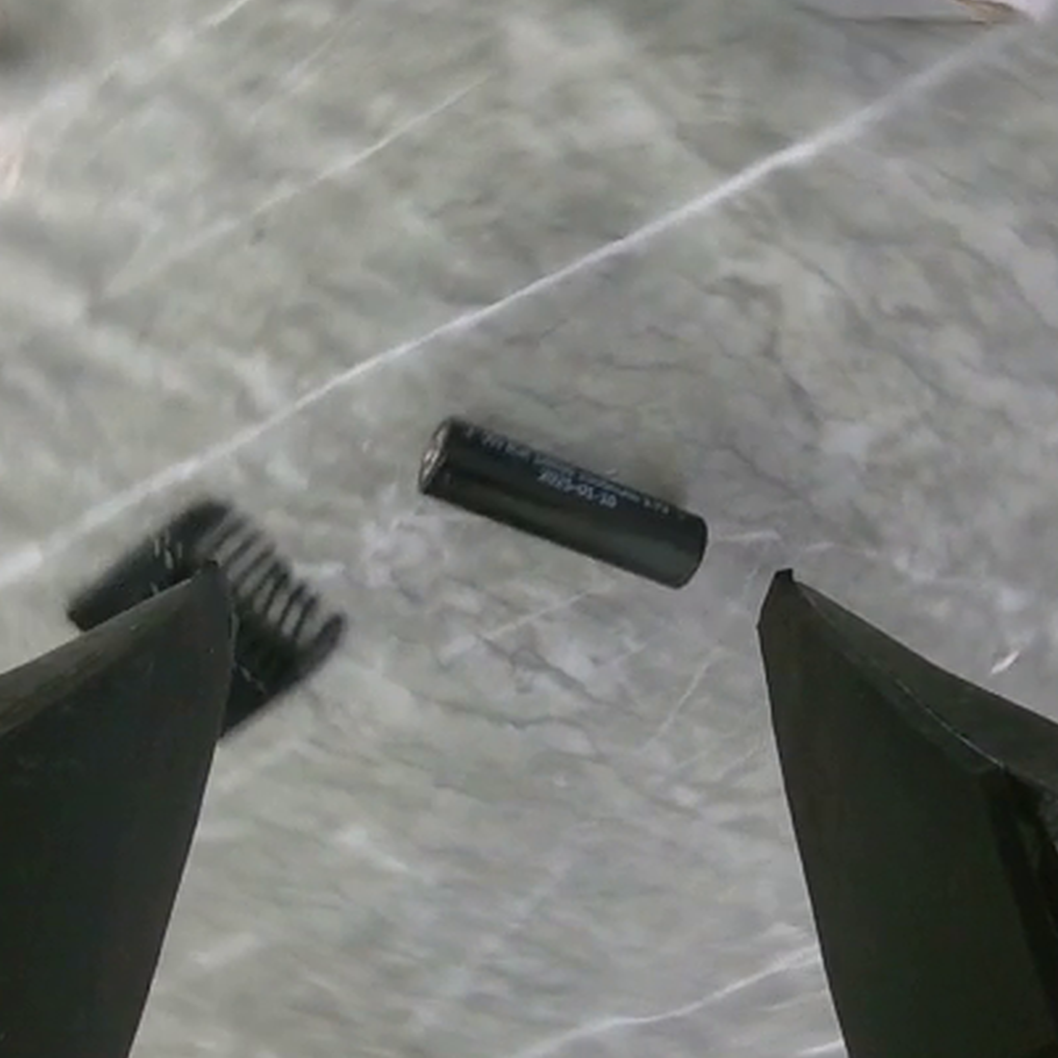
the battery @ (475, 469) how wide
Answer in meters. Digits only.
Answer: 0.017
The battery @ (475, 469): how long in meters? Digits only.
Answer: 0.067
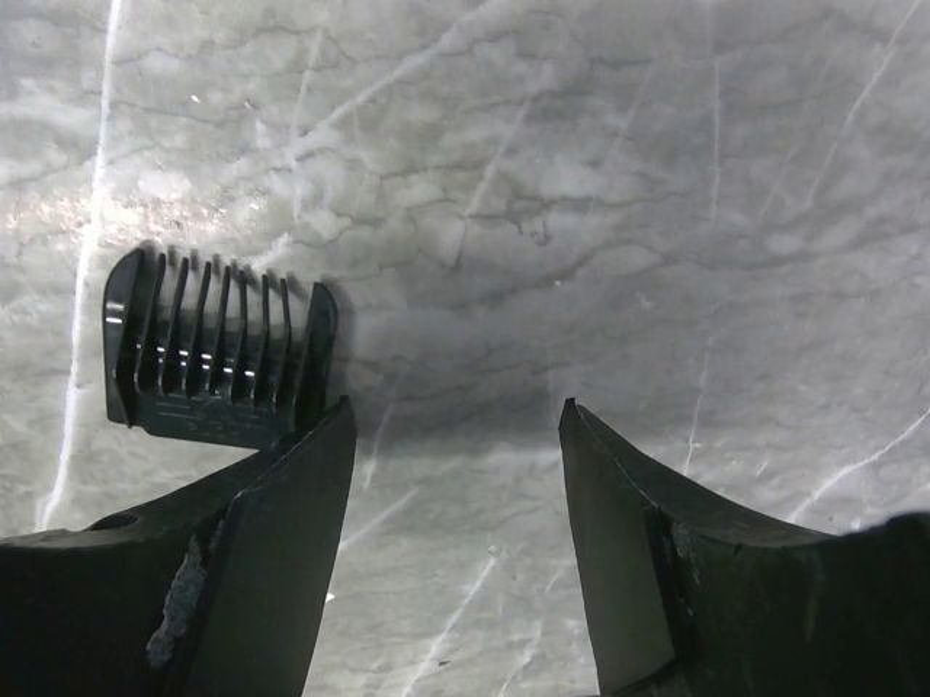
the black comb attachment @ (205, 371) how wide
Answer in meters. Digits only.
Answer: 0.050
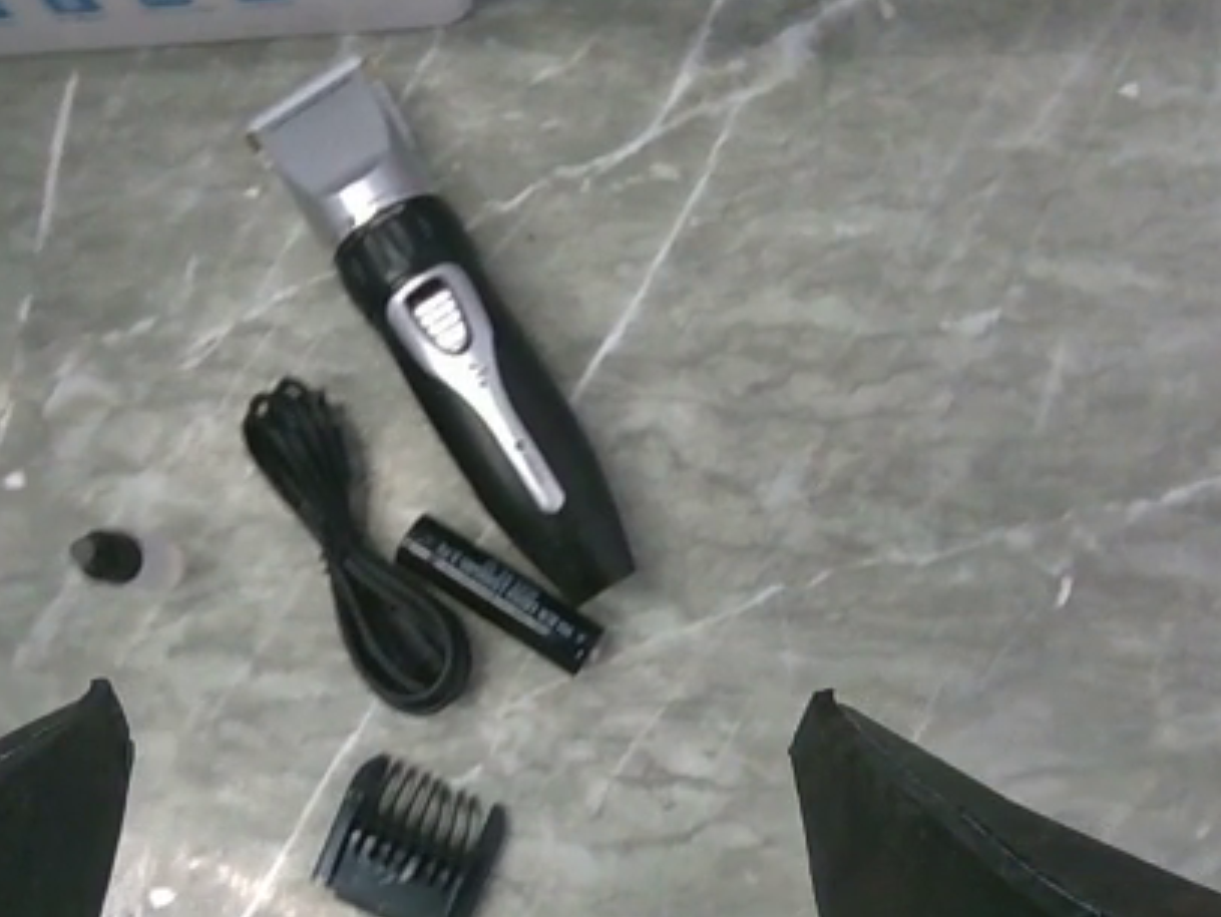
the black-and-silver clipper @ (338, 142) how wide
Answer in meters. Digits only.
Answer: 0.033
